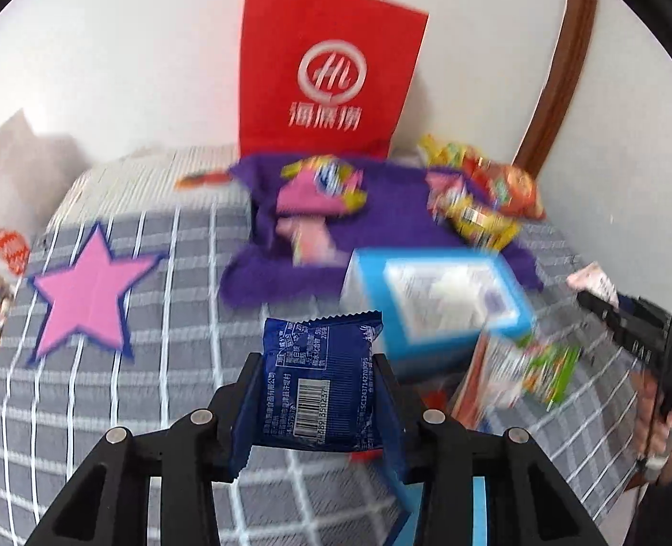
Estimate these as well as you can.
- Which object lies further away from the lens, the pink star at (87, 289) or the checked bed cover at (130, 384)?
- the pink star
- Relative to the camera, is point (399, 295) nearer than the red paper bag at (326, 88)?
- yep
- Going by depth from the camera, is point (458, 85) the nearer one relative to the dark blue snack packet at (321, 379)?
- nope
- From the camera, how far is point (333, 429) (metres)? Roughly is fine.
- about 0.09 m
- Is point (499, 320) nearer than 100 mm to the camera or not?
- nope
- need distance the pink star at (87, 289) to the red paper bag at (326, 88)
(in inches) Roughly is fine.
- about 14 in
